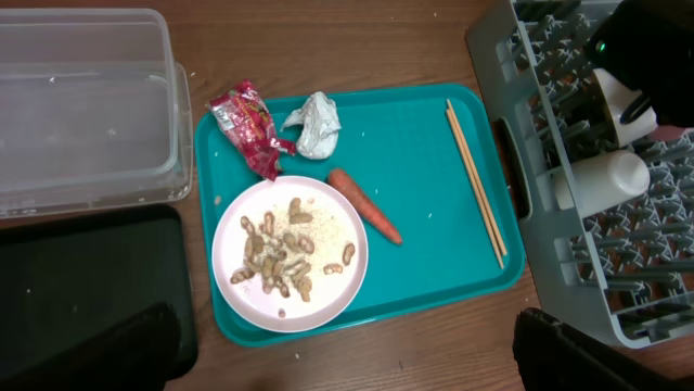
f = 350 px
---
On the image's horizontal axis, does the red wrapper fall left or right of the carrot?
left
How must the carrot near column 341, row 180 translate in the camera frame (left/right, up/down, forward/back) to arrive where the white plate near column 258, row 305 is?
0.098 meters left, then 0.150 meters down, then 0.028 meters back
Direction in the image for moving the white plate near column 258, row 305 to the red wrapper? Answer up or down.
up
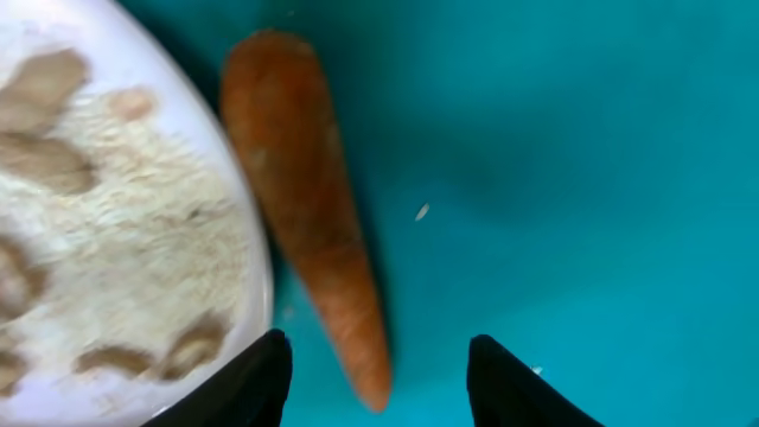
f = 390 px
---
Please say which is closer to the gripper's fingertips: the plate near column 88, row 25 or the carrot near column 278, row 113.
the carrot
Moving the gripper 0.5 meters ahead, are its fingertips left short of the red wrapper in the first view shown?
no
